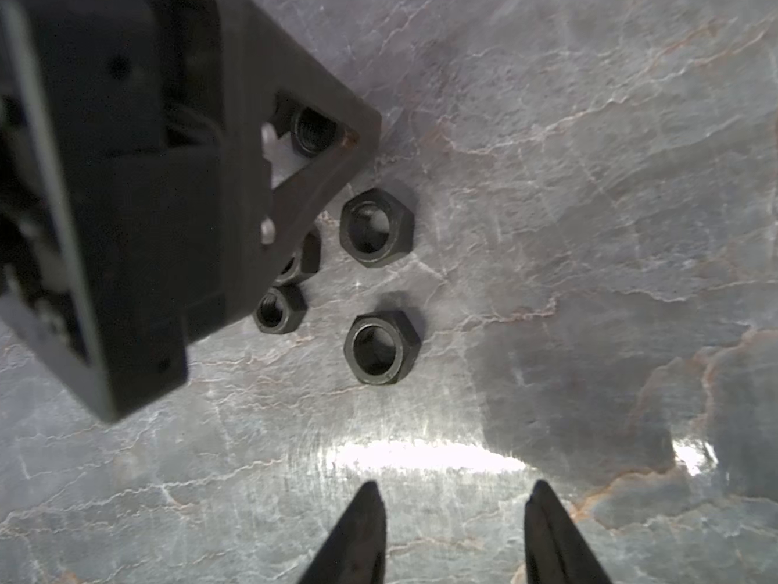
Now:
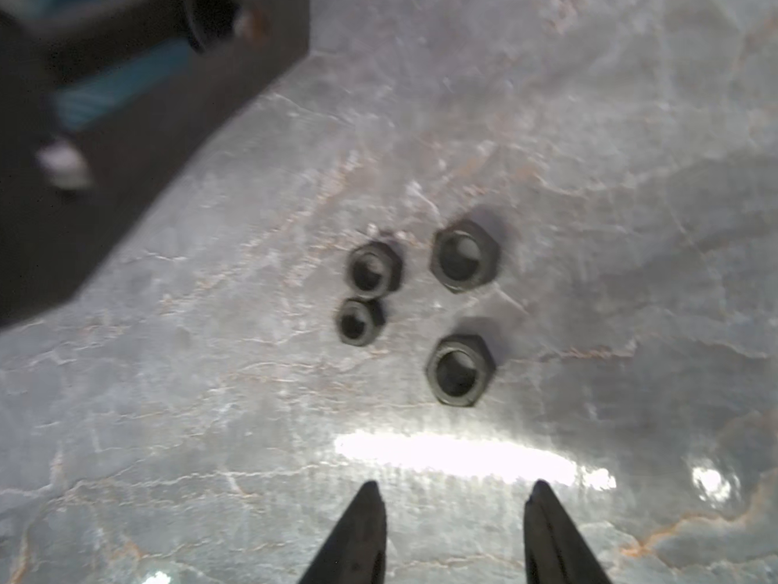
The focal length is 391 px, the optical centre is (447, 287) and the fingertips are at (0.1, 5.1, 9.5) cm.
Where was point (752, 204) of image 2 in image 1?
[657, 144]
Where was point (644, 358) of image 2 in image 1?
[565, 315]
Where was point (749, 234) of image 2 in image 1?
[657, 176]
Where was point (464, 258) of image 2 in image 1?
[377, 232]
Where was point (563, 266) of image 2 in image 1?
[478, 229]
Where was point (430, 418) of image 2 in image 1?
[360, 402]
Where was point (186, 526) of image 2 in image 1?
[123, 547]
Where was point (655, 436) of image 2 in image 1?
[583, 395]
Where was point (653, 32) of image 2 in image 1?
out of view
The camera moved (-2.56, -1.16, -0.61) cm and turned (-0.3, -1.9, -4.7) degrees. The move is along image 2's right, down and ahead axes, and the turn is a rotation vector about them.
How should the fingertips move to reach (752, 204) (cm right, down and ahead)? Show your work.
Match in image 1: (657, 144)
Lens distortion: small
Corrected for the turn = (657, 144) rotated by (0.3, 1.9, 4.7) degrees = (686, 158)
Parallax in x = 686 - 752 = -66 px
Pixels from centre = 686 - 447 = 239 px
Depth = (focal length · move right - pixels from centre · move ahead) / parallax = (391 · (-2.56) - 239 · (-0.61)) / (-66) = (-1000.96 - (-145.79)) / (-66) = -855.17 / (-66) = 13.0 cm
Right of the camera ≈ 10.2 cm
Down from the camera ≈ -2.5 cm
From the fingertips = (right, down, depth) - fingertips = (10.2, -2.5, 13.0) - (0.1, 5.1, 9.5) = (10.1, -7.6, 3.5) cm
Between the fingers? no
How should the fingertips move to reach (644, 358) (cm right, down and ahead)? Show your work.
Match in image 1: (565, 315)
Lens distortion: small
Corrected for the turn = (565, 315) rotated by (0.3, 1.9, 4.7) degrees = (577, 323)
Parallax in x = 577 - 644 = -67 px
Pixels from centre = 577 - 447 = 130 px
Depth = (focal length · move right - pixels from centre · move ahead) / parallax = (391 · (-2.56) - 130 · (-0.61)) / (-67) = (-1000.96 - (-79.3)) / (-67) = -921.66 / (-67) = 13.8 cm
Right of the camera ≈ 7.0 cm
Down from the camera ≈ 2.3 cm
From the fingertips = (right, down, depth) - fingertips = (7.0, 2.3, 13.8) - (0.1, 5.1, 9.5) = (6.9, -2.8, 4.3) cm
Between the fingers? no
